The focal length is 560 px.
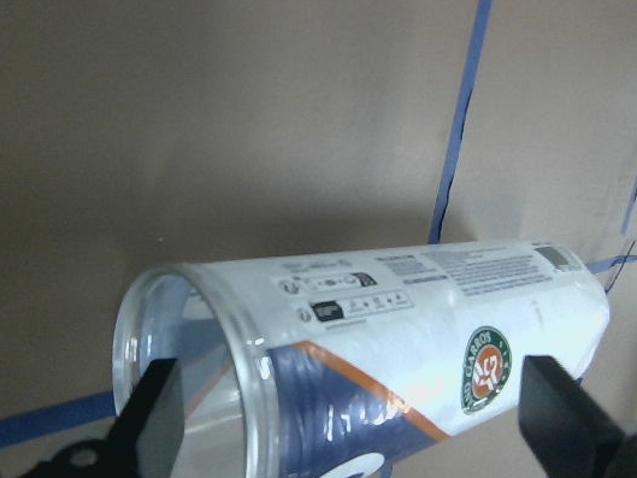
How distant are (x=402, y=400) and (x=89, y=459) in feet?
0.293

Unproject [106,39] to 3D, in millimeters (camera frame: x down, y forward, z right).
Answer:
(-54, 150, -57)

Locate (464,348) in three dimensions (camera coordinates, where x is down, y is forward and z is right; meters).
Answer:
(0.035, 0.181, 0.046)

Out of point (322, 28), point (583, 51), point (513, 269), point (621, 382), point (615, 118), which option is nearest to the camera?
point (322, 28)

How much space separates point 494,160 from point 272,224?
142 mm

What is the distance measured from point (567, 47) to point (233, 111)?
214 millimetres

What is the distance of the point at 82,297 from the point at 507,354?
0.462 ft

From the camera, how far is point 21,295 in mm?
156

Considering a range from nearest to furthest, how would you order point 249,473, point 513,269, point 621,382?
point 249,473
point 513,269
point 621,382

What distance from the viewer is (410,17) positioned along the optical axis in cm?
22.2

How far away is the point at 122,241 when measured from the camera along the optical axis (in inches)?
6.74

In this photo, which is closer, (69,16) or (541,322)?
(69,16)

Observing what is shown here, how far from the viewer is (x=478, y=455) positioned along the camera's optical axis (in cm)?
39.4

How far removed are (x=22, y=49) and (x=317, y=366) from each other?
0.108m

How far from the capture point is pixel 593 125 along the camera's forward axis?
1.163ft

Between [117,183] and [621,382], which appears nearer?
[117,183]

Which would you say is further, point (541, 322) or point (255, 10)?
point (541, 322)

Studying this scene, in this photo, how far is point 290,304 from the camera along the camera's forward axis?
147mm

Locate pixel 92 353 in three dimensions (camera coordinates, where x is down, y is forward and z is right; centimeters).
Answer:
(3.6, 17.6, -7.1)

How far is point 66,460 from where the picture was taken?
9.6cm

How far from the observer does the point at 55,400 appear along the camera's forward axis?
0.567ft

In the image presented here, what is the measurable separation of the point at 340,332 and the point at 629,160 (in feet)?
1.142

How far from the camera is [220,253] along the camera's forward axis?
0.197 metres
